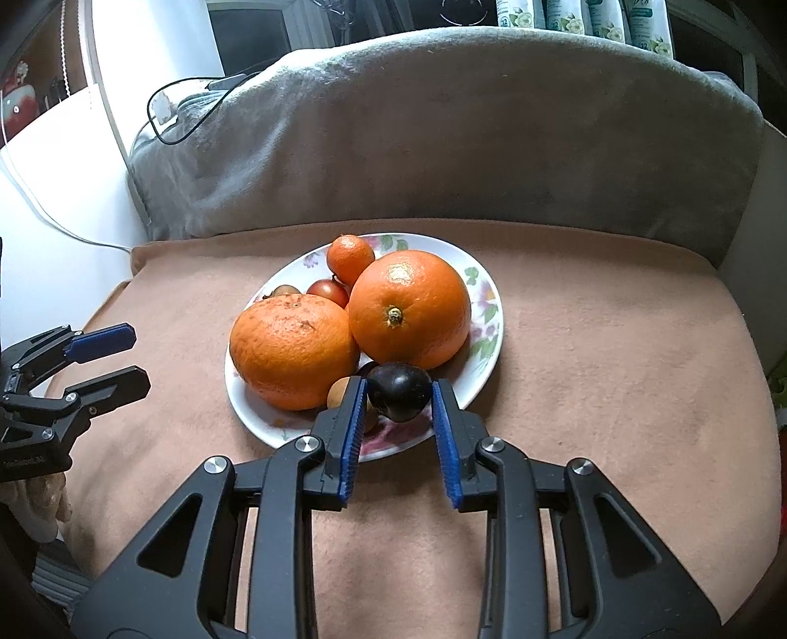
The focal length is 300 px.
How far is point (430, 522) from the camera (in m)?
0.117
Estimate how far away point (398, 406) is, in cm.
11.9
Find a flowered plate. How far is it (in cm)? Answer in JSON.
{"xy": [468, 369], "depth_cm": 14.9}
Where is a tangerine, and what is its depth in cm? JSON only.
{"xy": [408, 309], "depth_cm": 12.7}
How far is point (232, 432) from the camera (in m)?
0.168
